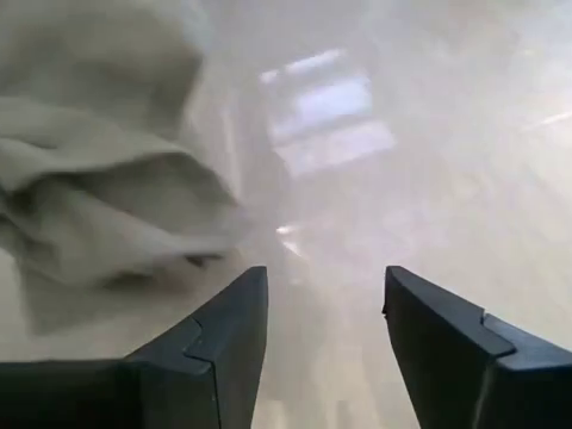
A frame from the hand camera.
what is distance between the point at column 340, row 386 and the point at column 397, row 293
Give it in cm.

From the point at column 340, row 386 to the point at column 397, row 293 it is 10.8 cm.

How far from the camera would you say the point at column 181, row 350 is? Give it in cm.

The range from the camera to the point at column 181, row 350 is 6.2 cm.

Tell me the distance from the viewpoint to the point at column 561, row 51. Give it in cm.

In this image, the depth of the point at column 561, row 51 is roughly 27.4 cm.

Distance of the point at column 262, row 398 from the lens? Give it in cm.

The point at column 262, row 398 is at a depth of 18.6 cm.

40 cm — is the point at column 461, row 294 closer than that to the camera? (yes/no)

Yes.

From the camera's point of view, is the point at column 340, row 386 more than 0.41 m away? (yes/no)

No.

